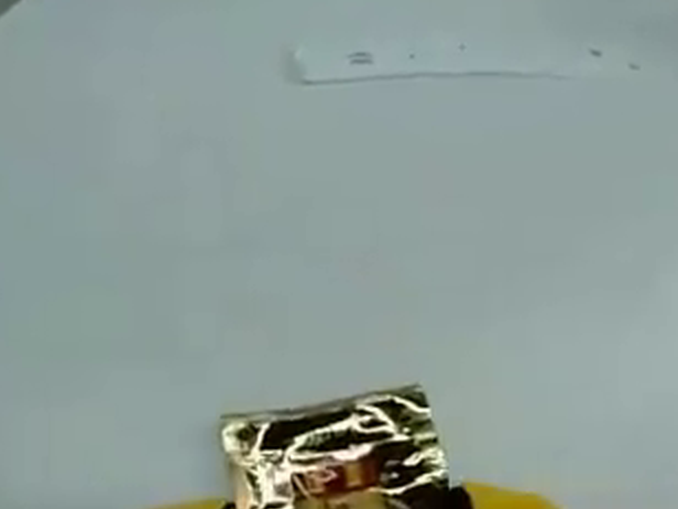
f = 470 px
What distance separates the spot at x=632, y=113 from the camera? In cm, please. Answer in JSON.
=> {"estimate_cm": 26.0}
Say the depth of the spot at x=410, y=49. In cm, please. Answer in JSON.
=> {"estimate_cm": 30.2}
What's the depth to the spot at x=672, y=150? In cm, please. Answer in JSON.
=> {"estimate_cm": 23.4}
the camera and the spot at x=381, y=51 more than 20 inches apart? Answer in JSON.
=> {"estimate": false}
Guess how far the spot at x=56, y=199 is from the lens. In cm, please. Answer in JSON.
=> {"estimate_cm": 21.1}
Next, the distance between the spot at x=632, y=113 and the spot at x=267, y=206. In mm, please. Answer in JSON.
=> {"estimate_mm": 249}
